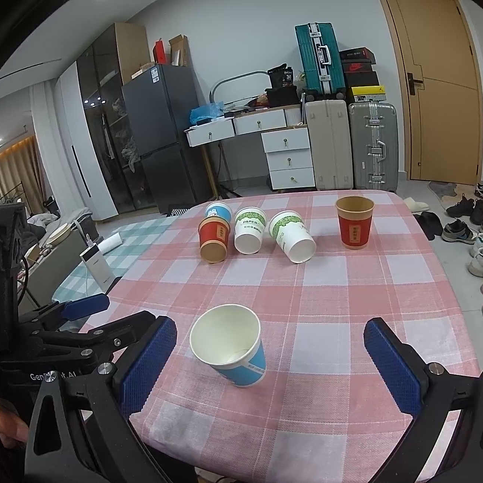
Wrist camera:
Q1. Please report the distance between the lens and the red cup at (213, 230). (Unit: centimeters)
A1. 45.6 cm

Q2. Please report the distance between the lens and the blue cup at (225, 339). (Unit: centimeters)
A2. 24.9 cm

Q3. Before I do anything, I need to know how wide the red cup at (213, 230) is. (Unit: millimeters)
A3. 60 mm

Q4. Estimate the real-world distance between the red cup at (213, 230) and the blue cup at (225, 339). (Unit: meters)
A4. 0.264 m

